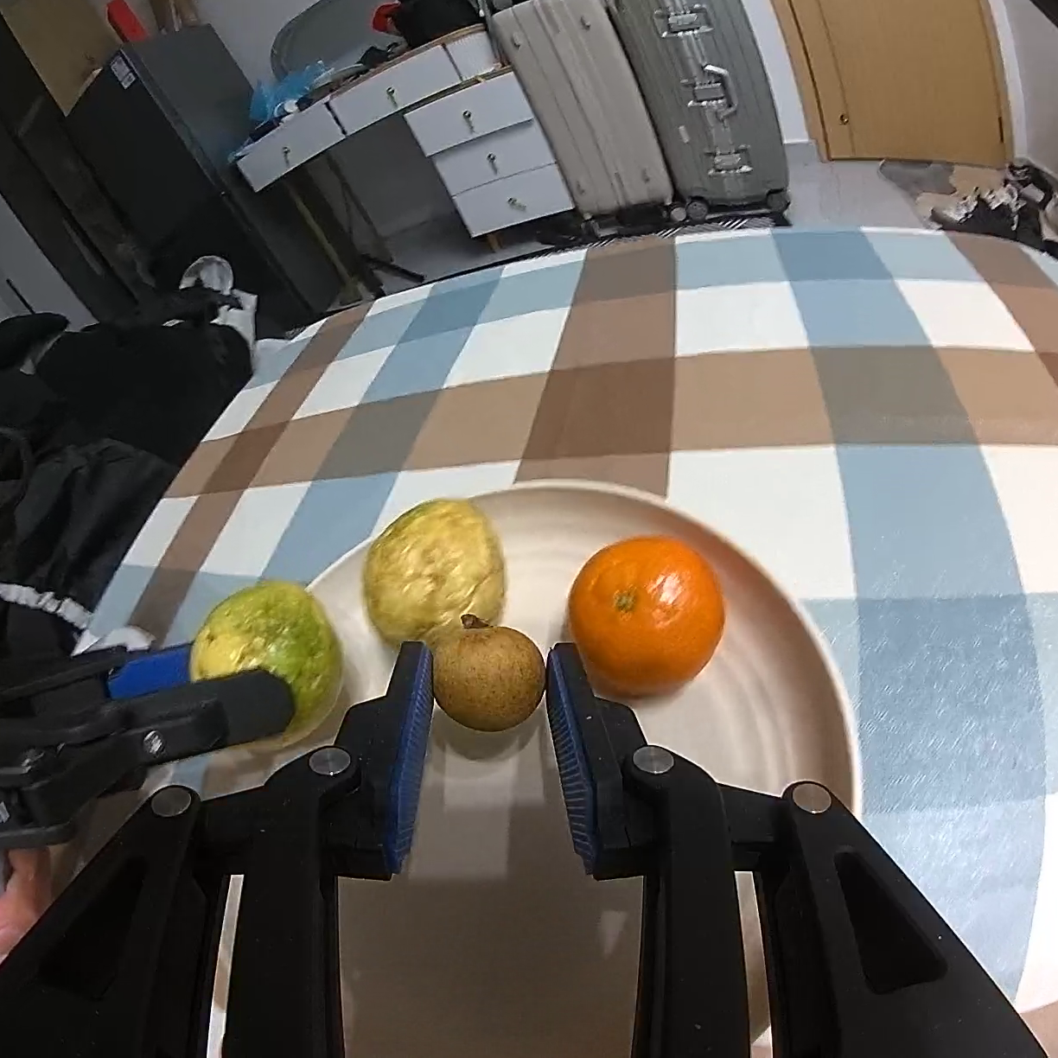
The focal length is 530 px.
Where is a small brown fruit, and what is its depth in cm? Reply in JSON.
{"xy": [488, 673], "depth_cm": 12.3}
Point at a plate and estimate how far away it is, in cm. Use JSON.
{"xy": [493, 950], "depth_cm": 11.8}
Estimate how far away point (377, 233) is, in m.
2.16
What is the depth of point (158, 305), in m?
0.76
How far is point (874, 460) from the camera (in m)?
0.16
